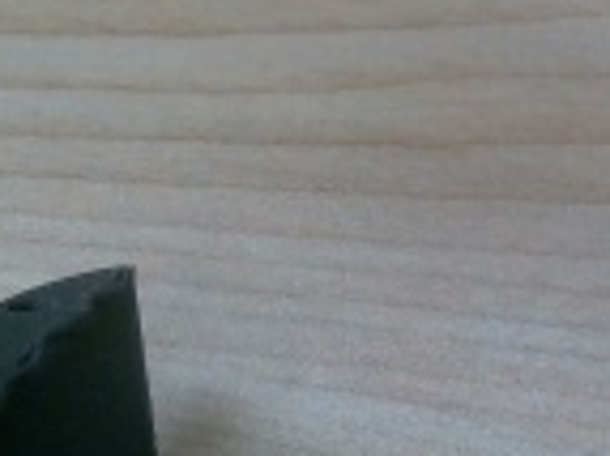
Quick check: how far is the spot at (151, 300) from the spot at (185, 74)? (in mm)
32
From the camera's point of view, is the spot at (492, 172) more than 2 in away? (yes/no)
Yes.
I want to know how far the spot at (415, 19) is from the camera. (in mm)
126
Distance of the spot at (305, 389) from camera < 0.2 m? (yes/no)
Yes.
